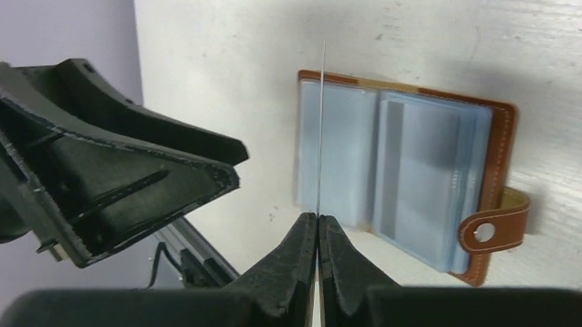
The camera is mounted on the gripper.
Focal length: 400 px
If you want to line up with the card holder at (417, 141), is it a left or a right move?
right
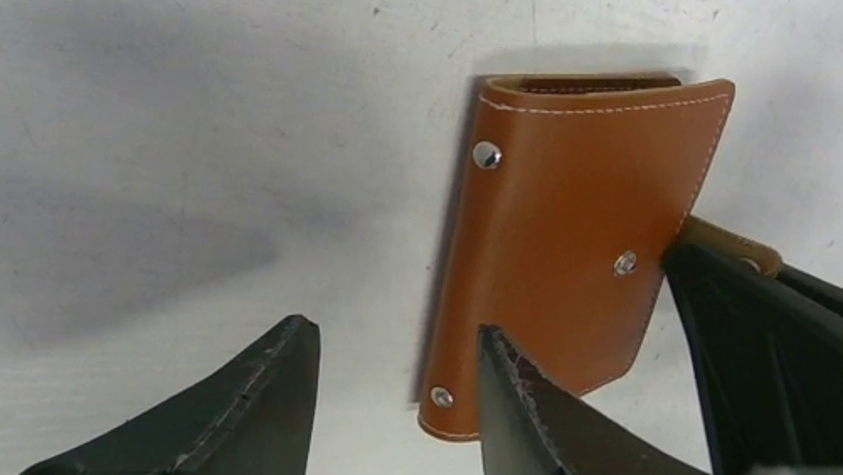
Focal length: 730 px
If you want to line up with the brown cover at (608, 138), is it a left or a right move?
right
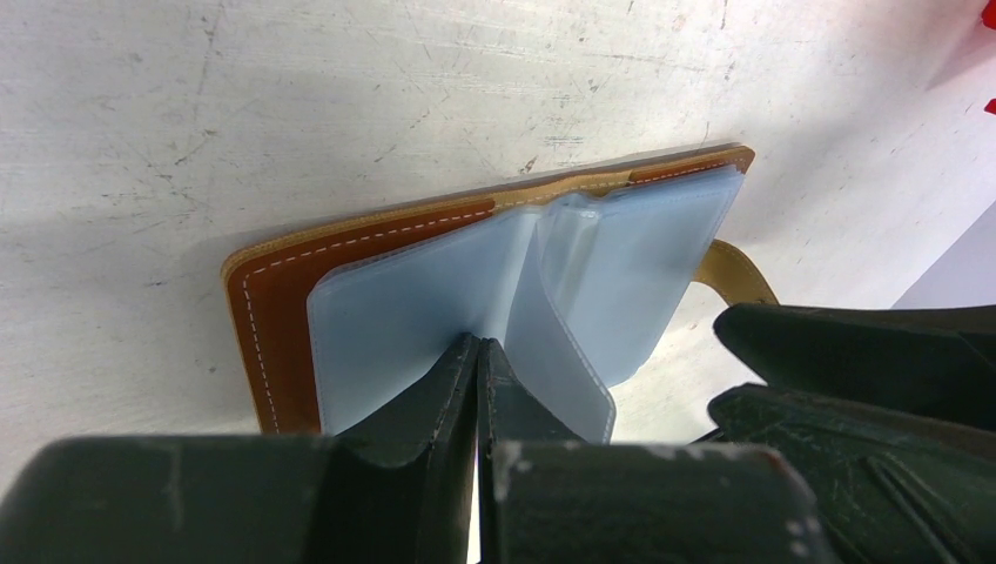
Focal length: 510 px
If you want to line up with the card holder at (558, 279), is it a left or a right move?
right
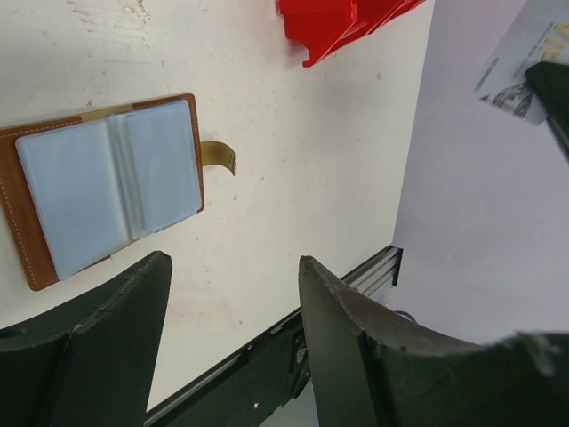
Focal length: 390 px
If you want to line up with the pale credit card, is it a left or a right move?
right
